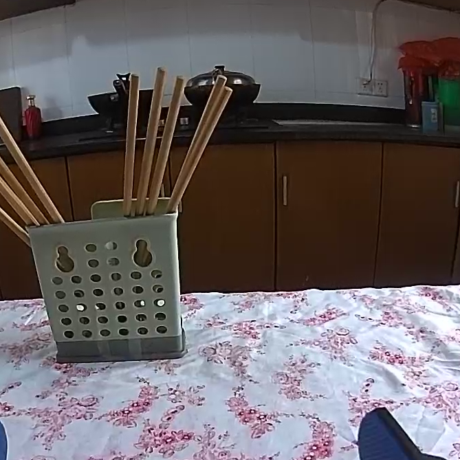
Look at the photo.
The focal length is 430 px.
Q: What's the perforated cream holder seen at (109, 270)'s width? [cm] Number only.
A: 12.2
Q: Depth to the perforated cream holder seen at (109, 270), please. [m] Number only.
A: 0.353
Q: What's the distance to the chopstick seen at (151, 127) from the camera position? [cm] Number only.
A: 27.4
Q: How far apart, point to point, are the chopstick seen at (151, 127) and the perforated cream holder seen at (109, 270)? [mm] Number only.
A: 129
